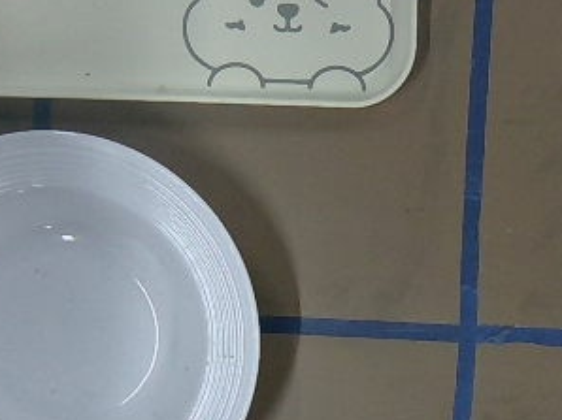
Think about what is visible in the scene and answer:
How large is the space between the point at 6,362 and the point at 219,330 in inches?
5.09

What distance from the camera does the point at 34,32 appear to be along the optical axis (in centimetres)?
52.0

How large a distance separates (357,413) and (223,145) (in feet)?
0.555

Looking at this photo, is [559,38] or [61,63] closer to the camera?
[559,38]

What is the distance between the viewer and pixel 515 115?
48.2cm

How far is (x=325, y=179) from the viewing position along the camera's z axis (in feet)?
1.630

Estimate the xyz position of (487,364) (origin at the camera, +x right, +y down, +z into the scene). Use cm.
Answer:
(11.6, 8.7, 48.1)

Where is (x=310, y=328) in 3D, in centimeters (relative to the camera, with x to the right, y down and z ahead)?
(1.6, 6.7, 49.6)

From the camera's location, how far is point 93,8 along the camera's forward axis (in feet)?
1.691

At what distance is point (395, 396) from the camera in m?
0.488

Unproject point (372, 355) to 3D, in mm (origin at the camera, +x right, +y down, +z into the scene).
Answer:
(51, 82, 491)

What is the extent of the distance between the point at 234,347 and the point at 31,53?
201 millimetres

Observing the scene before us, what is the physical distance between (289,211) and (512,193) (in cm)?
12.5

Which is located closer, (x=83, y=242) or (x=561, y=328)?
(x=561, y=328)

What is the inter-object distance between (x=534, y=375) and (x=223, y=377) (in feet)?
0.568

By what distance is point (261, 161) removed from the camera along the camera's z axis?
50.2 centimetres

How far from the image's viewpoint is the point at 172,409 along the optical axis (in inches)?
19.27

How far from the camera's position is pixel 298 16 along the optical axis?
498mm

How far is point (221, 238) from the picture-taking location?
1.546 feet

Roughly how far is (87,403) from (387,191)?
0.208 metres

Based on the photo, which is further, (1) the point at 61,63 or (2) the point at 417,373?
(1) the point at 61,63
